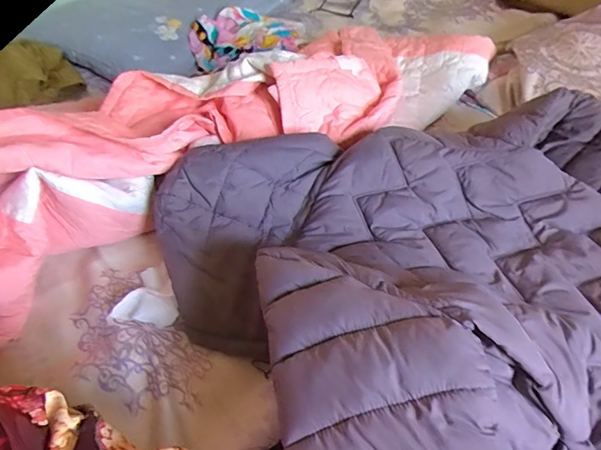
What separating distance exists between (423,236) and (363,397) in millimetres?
335

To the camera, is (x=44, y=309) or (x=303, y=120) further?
(x=303, y=120)

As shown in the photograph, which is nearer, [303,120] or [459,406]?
[459,406]

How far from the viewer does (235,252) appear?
0.607 meters

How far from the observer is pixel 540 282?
1.834 feet

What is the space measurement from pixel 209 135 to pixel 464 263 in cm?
45.0

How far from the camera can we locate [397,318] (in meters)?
0.378

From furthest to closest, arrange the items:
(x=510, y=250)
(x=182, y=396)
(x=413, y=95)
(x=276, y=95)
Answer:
1. (x=413, y=95)
2. (x=276, y=95)
3. (x=510, y=250)
4. (x=182, y=396)

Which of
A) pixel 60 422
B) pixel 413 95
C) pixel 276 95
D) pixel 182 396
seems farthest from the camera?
pixel 413 95

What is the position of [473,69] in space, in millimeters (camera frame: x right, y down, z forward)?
(350, -310, 868)

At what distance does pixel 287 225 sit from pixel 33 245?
35.1 centimetres

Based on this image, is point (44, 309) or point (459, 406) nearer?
point (459, 406)

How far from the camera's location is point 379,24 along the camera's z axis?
1.163 meters

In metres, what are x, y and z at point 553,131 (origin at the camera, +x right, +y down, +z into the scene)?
(0.442, -0.162, 0.735)

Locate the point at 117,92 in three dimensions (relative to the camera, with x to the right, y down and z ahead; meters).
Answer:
(-0.285, -0.205, 0.689)

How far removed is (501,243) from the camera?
0.609 meters

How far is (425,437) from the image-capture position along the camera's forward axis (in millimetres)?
307

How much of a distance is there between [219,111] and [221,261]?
293mm

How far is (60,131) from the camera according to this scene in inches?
24.17

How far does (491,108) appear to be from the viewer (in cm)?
90.4

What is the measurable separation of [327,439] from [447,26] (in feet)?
3.558

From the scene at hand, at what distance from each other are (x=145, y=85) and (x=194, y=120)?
9.6cm

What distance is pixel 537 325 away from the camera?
1.328 feet
